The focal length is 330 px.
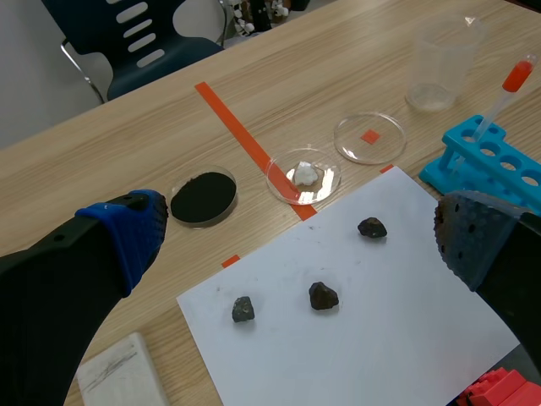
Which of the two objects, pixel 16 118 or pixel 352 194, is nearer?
pixel 352 194

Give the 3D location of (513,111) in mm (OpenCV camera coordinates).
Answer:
(314, -128, 430)

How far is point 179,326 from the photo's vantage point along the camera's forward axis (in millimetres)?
324

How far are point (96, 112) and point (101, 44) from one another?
2.163 feet

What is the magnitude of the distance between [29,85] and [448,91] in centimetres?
133.7

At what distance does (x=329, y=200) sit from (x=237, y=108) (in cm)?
21.7

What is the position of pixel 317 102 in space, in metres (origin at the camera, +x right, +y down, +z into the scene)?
(0.064, -0.156, 0.487)

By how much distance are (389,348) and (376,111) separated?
314 mm

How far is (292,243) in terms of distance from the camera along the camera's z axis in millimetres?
362

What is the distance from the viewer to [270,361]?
11.64 inches

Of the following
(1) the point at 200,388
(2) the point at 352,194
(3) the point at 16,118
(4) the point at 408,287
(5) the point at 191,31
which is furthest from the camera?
(5) the point at 191,31

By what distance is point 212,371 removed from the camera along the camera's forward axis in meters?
0.297

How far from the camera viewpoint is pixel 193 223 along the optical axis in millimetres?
388

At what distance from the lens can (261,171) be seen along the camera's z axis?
42.6 cm

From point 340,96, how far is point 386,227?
228 millimetres

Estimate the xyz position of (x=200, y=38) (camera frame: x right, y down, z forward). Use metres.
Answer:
(-0.269, -0.631, 1.221)

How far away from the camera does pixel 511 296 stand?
80 mm

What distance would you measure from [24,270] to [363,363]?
0.283 m

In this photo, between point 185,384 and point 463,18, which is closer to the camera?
point 185,384

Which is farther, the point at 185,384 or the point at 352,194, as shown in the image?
the point at 352,194

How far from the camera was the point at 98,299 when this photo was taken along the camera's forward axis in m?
0.084

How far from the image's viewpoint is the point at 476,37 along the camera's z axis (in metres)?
0.399

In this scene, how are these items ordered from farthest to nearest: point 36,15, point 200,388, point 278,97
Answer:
point 36,15 → point 278,97 → point 200,388
